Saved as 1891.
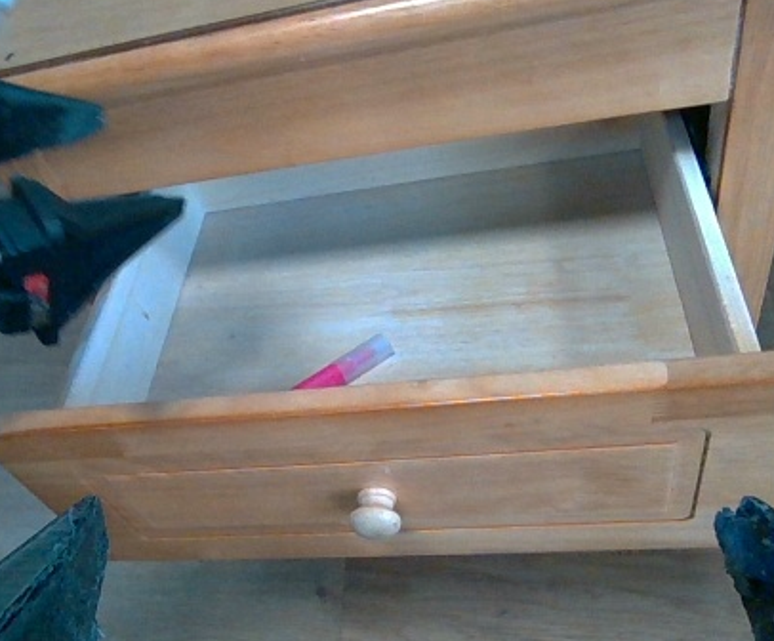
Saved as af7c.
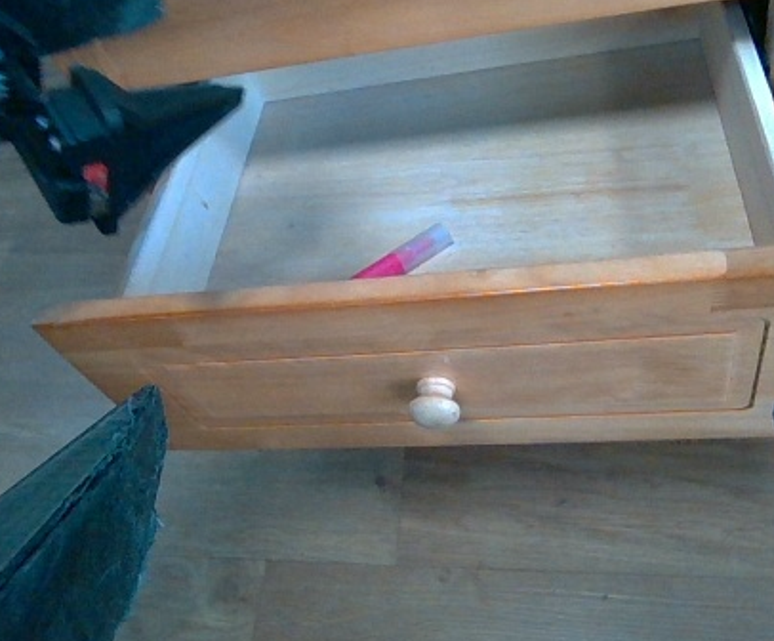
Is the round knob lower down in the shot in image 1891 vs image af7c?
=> yes
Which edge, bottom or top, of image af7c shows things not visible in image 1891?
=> bottom
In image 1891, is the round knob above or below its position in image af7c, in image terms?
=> below
